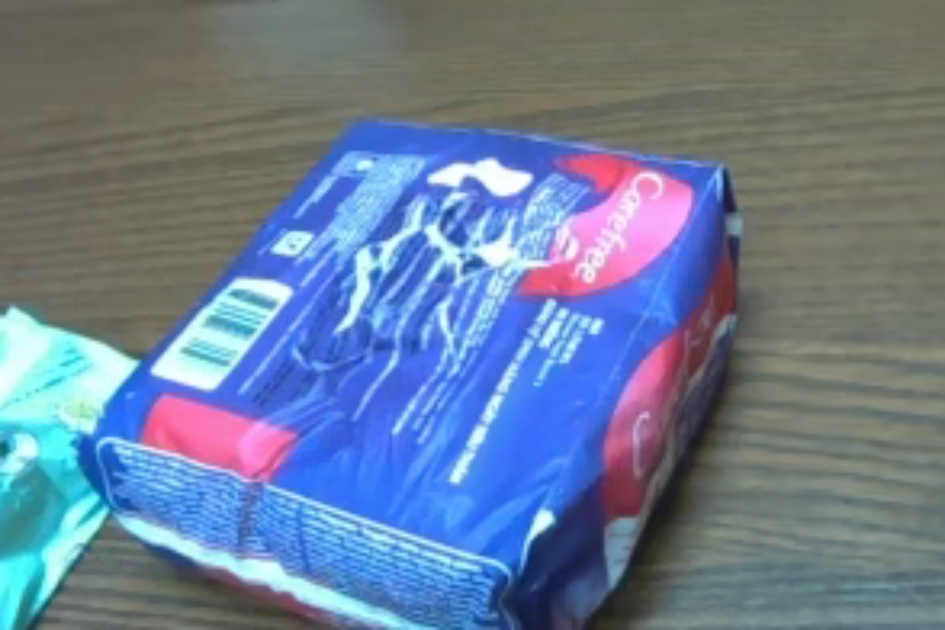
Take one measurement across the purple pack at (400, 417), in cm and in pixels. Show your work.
True size ≈ 12.9 cm
Edges: (321, 616), (513, 136)
Size in pixels = √((513 - 321)² + (616 - 136)²) = 517 px
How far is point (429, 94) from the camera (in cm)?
40.7
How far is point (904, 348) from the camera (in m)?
0.288
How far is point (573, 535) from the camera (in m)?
0.206
